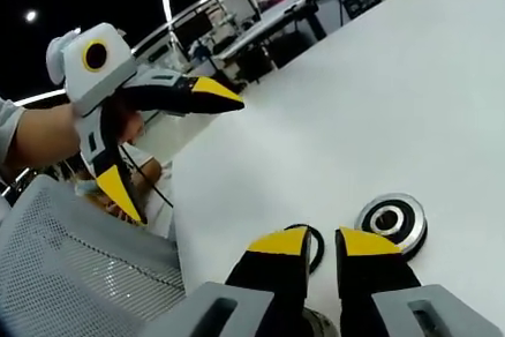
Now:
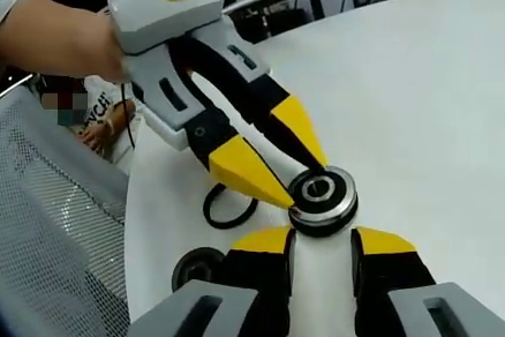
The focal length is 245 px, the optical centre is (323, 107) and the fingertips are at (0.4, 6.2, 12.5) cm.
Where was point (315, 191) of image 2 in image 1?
[383, 223]
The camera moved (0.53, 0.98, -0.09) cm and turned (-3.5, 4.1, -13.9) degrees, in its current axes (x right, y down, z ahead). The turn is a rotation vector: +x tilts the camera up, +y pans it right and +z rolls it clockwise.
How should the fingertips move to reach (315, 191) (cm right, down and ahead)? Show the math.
Same point in image 1: (383, 223)
Lens distortion: too large to triangulate
Depth ≈ 13.3 cm
Right of the camera = (x − centre x) × depth ÷ focal length = (315 − 323) × 13.3 ÷ 245 = -0.4 cm
Down from the camera = (y − centre y) × depth ÷ focal length = (191 − 107) × 13.3 ÷ 245 = 4.6 cm
From the fingertips = (right, down, depth) − fingertips = (-0.4, 4.6, 13.3) − (0.4, 6.2, 12.5) = (-0.8, -1.6, 0.8) cm
Between the fingers? maybe
